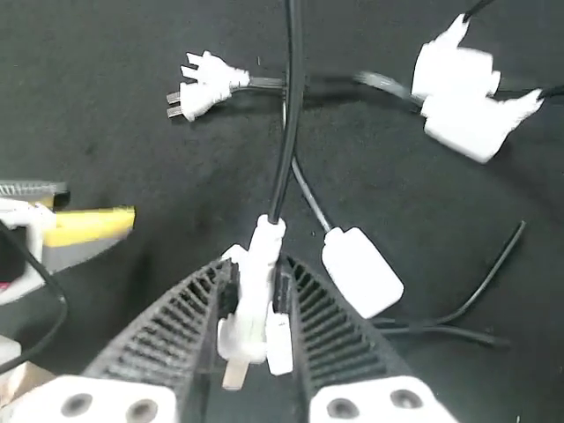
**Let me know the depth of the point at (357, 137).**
28.7 centimeters.

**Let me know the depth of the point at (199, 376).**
8.8 centimeters.

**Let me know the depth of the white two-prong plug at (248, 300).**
12.9 centimeters.

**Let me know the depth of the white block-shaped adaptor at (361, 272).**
23.9 centimeters.

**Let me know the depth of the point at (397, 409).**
7.3 centimeters.

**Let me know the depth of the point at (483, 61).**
27.7 centimeters.

